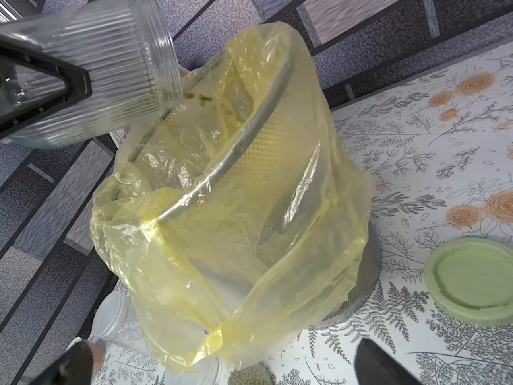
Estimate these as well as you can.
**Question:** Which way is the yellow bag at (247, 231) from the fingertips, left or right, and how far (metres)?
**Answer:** right by 0.018 m

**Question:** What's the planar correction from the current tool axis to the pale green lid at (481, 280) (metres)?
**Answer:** right by 0.251 m, down by 0.090 m

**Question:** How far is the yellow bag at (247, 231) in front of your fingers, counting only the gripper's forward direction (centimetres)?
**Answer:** ~9.6 cm

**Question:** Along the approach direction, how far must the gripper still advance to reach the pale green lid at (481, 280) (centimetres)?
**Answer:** ~13.9 cm

